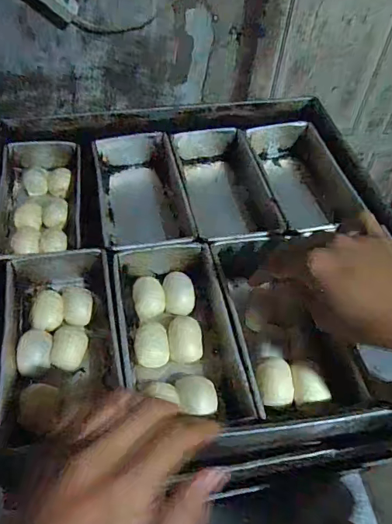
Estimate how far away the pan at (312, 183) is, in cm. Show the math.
Edge pixels: (278, 123), (331, 229)
Real span ≈ 15.3 cm
Span in the image = sqrt((331 - 278)^2 + (229 - 123)^2) = 119 px
Focal length ≈ 440 px
Distance from the camera = focal length * real span / span in the image = 440 * 15.3 / 119 = 56.6 cm
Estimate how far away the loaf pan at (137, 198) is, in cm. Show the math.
Edge pixels: (138, 133), (152, 244)
Real span ≈ 14.3 cm
Span in the image = sqrt((152 - 138)^2 + (244 - 133)^2) = 112 px
Distance from the camera = focal length * real span / span in the image = 440 * 14.3 / 112 = 56.2 cm
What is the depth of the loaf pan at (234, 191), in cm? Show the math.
Edge pixels: (212, 128), (245, 235)
Real span ≈ 14.4 cm
Span in the image = sqrt((245 - 212)^2 + (235 - 128)^2) = 112 px
Distance from the camera = focal length * real span / span in the image = 440 * 14.4 / 112 = 56.6 cm
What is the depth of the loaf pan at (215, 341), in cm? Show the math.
Edge pixels: (174, 244), (226, 424)
Real span ≈ 18.3 cm
Span in the image = sqrt((226 - 174)^2 + (424 - 244)^2) = 187 px
Distance from the camera = focal length * real span / span in the image = 440 * 18.3 / 187 = 43.1 cm
